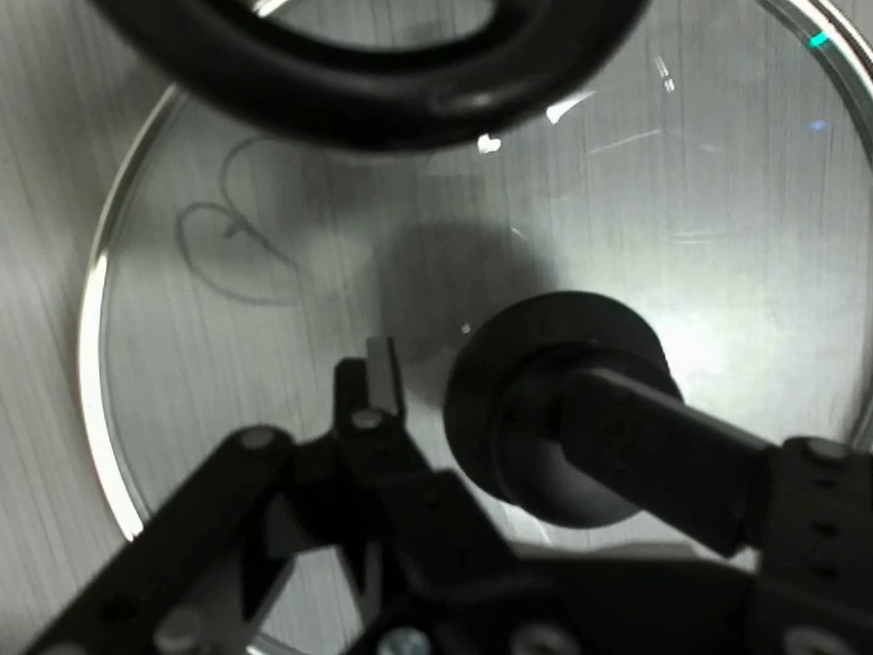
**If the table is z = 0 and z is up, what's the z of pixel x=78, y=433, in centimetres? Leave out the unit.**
0.0

